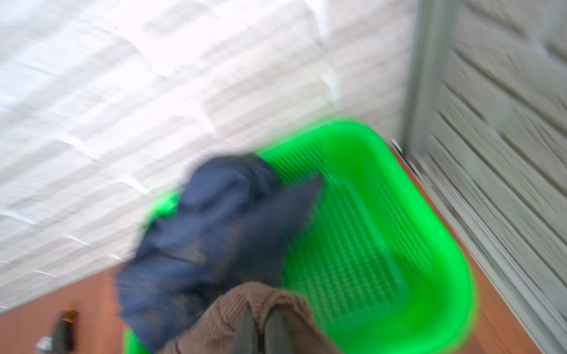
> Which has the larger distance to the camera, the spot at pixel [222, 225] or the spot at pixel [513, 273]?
The spot at pixel [513, 273].
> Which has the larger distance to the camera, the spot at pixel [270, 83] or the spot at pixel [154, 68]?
The spot at pixel [270, 83].
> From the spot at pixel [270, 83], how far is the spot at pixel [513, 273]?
37.8 cm.
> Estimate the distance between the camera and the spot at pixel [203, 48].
24.2 cm.
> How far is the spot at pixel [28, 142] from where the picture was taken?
25.5 cm.
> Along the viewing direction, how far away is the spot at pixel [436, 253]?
23.7 cm.
